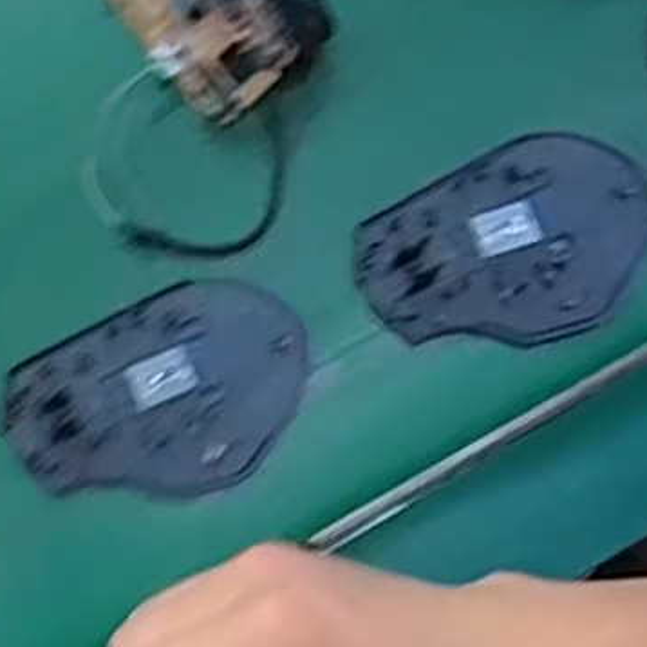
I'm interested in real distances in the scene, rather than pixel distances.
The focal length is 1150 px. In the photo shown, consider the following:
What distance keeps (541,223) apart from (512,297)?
1.21 inches

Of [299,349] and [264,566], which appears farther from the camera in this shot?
[299,349]

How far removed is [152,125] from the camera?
17.37 inches

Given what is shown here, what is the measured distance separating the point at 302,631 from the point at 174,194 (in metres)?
0.183

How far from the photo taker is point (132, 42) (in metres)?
0.454

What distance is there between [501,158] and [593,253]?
0.163 feet

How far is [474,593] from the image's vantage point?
0.373m

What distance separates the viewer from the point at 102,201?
42.6 cm

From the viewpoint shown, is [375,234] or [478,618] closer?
[478,618]

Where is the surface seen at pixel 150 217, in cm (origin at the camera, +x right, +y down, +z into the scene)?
(-6.5, -4.0, 43.2)

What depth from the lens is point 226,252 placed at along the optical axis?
1.406 ft

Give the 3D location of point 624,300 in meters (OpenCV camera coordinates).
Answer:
(0.113, -0.008, 0.455)

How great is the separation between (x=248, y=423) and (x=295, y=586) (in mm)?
96

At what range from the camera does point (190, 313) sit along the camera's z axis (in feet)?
1.395

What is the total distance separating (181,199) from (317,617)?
0.178 m

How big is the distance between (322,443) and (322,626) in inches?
4.13

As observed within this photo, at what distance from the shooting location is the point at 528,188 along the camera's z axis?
0.443 meters

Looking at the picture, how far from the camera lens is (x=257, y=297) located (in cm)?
42.7

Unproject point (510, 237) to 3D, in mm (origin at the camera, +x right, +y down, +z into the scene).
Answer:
(68, -31, 438)

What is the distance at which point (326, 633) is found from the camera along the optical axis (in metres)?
0.324
